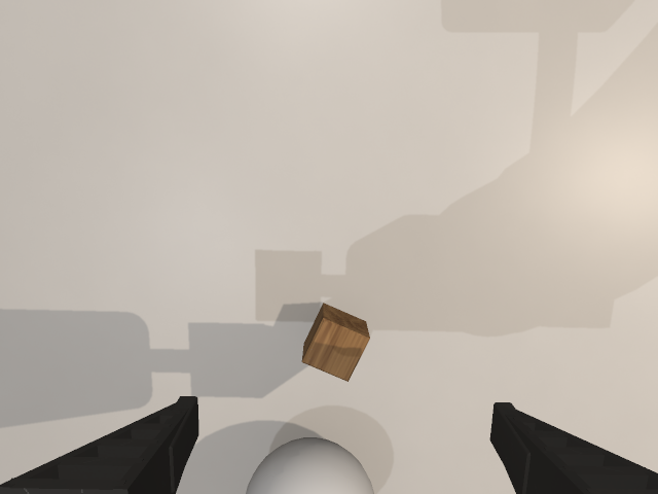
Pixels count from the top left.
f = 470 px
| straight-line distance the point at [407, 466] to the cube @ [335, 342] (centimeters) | 10.0 |
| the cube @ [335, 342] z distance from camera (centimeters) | 22.9 |
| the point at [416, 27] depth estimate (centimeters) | 22.4 |
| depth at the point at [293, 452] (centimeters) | 23.1 |
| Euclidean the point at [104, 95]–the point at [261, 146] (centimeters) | 7.9 |
